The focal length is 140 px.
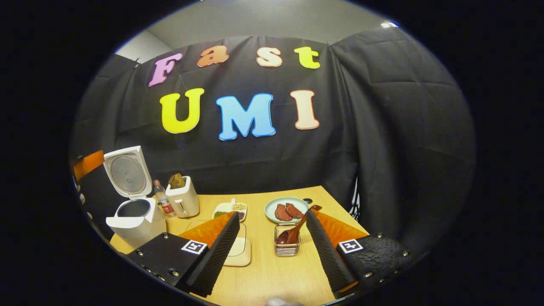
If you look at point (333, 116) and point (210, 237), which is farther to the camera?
point (333, 116)

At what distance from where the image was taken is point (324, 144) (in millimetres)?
846

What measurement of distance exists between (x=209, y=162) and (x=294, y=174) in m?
0.548

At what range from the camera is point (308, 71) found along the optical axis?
0.778 metres

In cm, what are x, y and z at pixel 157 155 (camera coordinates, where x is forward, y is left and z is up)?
(69.4, 79.7, 0.1)

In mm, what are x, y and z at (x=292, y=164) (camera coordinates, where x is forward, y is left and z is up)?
(862, -125, -63)

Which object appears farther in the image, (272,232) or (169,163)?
(169,163)

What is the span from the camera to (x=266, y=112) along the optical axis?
78.9cm

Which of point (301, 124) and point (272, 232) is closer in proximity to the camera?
point (272, 232)

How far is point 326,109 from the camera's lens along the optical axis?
831 mm

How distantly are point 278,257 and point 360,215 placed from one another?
74.8cm

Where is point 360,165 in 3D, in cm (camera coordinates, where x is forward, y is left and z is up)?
(78.3, -58.9, -7.6)

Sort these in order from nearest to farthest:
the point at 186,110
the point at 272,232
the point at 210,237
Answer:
1. the point at 210,237
2. the point at 272,232
3. the point at 186,110

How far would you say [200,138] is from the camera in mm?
747

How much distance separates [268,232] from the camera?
1.463ft

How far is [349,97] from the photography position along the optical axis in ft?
2.606

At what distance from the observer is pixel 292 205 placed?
0.584 metres

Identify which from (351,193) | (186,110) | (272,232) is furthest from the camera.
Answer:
(351,193)

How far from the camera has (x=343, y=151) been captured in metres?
0.852

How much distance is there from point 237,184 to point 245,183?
50 millimetres

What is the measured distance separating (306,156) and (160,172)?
1023mm

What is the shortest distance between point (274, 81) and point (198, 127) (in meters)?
0.580

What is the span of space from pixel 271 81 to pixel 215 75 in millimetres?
369
